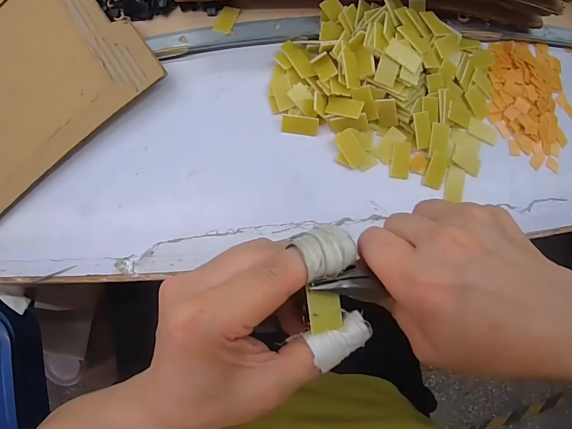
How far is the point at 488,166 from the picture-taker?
30.4cm

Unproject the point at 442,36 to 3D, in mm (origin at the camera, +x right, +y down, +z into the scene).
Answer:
(133, -145, 287)

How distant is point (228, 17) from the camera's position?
1.015ft

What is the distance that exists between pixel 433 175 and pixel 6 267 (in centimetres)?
38.2

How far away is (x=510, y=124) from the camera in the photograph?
0.302 m

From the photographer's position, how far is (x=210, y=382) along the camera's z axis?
0.499ft

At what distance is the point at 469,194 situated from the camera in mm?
302

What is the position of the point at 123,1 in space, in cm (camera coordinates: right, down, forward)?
(-14.5, -19.9, 30.7)

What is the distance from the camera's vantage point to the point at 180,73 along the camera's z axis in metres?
0.307

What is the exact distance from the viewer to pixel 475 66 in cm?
30.6

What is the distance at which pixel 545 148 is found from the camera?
30.2cm

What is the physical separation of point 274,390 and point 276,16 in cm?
29.1

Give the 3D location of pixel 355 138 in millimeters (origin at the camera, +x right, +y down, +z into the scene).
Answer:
(54, -59, 300)

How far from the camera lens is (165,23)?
1.027ft
